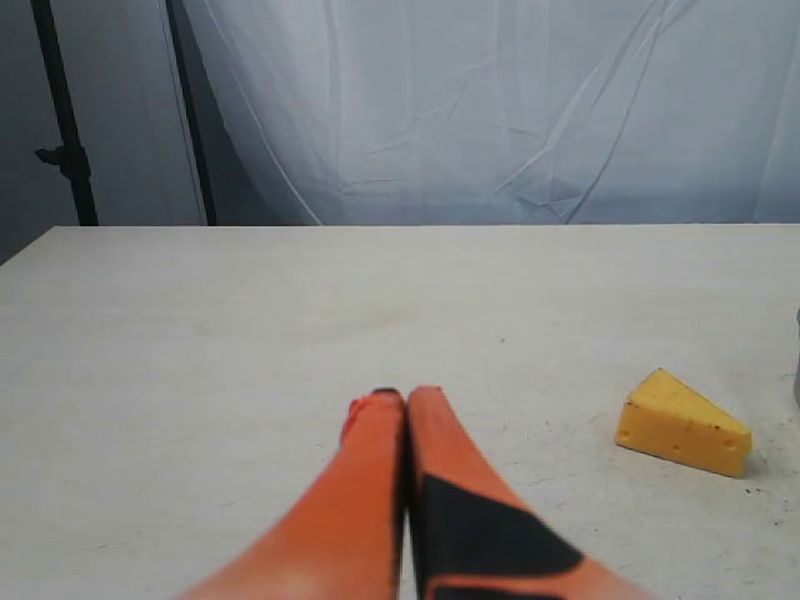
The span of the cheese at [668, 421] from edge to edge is 43 mm.
